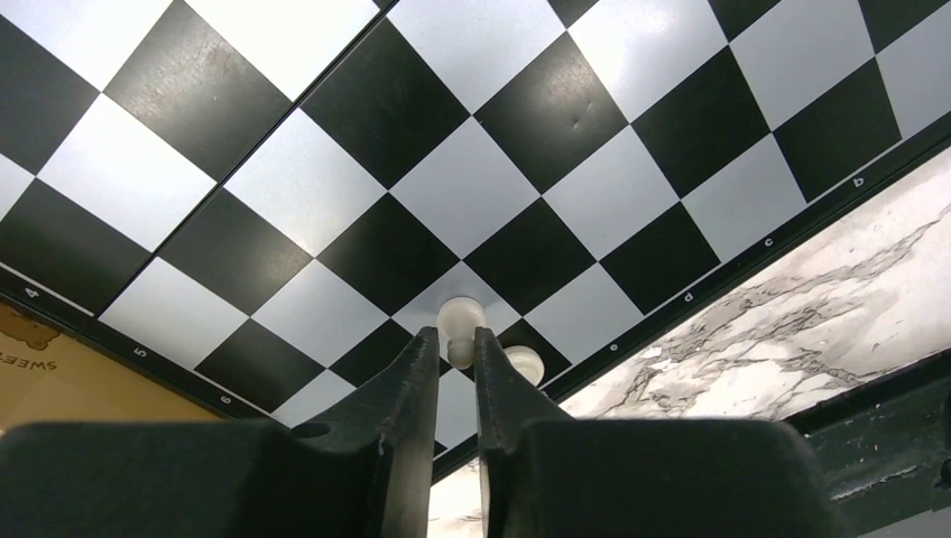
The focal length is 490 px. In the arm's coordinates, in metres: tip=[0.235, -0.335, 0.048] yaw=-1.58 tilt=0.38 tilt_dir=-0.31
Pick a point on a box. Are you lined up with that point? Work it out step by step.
Box: at (66, 380)
Spot straight below the gripper: (453, 316)
Gap right in the picture ≈ -0.117 m
Gap up in the picture ≈ -0.009 m
Picture right, in the arm's axes = (cos(yaw), sin(yaw)) = (cos(-1.58), sin(-1.58)) = (-0.009, -1.000)
Picture up, in the arm's axes = (-sin(yaw), cos(yaw)) = (1.000, -0.009)
Move = gap right * picture right + gap up * picture up = -0.117 * (-0.009, -1.000) + (-0.009) * (1.000, -0.009) = (-0.008, 0.117) m
Goal = tip + move = (0.235, -0.335) + (-0.008, 0.117) = (0.227, -0.218) m
Length of the move = sqrt((-0.008)^2 + 0.117^2) = 0.117 m
Lined up (within 0.02 m)? 0.117 >= 0.02, so no
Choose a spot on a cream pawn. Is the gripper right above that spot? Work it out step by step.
Cream pawn: at (460, 318)
Spot straight below the gripper: (453, 316)
Gap right in the picture ≈ 0.002 m
Gap up in the picture ≈ 0.001 m
Picture right, in the arm's axes = (cos(yaw), sin(yaw)) = (cos(-1.58), sin(-1.58)) = (-0.009, -1.000)
Picture up, in the arm's axes = (-sin(yaw), cos(yaw)) = (1.000, -0.009)
Move = gap right * picture right + gap up * picture up = 0.002 * (-0.009, -1.000) + 0.001 * (1.000, -0.009) = (0.001, -0.002) m
Goal = tip + move = (0.235, -0.335) + (0.001, -0.002) = (0.236, -0.337) m
Length of the move = sqrt(0.001^2 + (-0.002)^2) = 0.002 m
Lined up (within 0.02 m)? 0.002 < 0.02, so yes
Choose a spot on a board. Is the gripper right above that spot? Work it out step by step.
Board: at (628, 192)
Spot straight below the gripper: (453, 316)
Gap right in the picture ≈ 0.054 m
Gap up in the picture ≈ 0.039 m
Picture right, in the arm's axes = (cos(yaw), sin(yaw)) = (cos(-1.58), sin(-1.58)) = (-0.009, -1.000)
Picture up, in the arm's axes = (-sin(yaw), cos(yaw)) = (1.000, -0.009)
Move = gap right * picture right + gap up * picture up = 0.054 * (-0.009, -1.000) + 0.039 * (1.000, -0.009) = (0.039, -0.054) m
Goal = tip + move = (0.235, -0.335) + (0.039, -0.054) = (0.274, -0.389) m
Length of the move = sqrt(0.039^2 + (-0.054)^2) = 0.067 m
Lined up (within 0.02 m)? 0.067 >= 0.02, so no
